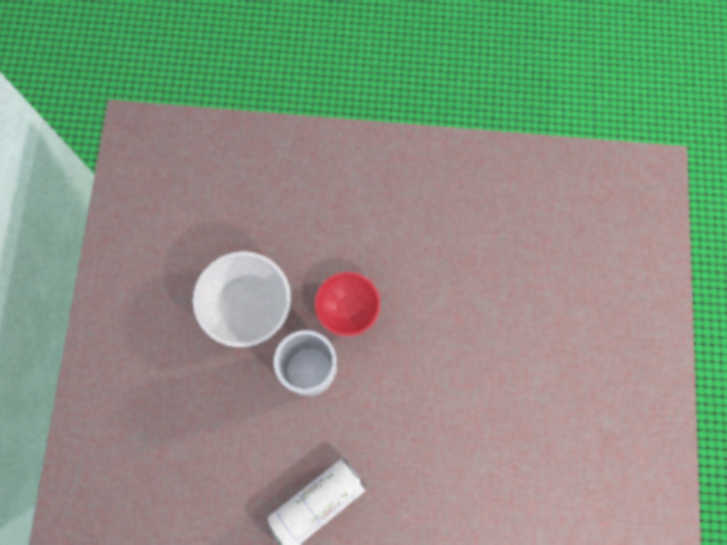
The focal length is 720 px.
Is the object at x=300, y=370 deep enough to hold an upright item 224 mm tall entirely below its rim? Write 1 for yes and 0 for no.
0
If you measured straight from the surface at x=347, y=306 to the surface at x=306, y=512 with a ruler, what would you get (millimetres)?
294
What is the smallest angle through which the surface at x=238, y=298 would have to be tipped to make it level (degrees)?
0
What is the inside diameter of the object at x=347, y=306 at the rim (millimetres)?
86
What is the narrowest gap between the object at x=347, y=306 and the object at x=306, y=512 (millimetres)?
169
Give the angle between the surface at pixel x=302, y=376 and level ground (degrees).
0
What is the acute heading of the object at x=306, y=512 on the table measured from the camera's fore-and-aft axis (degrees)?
48
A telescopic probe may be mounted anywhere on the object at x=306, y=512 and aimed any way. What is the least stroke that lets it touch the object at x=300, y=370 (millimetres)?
94
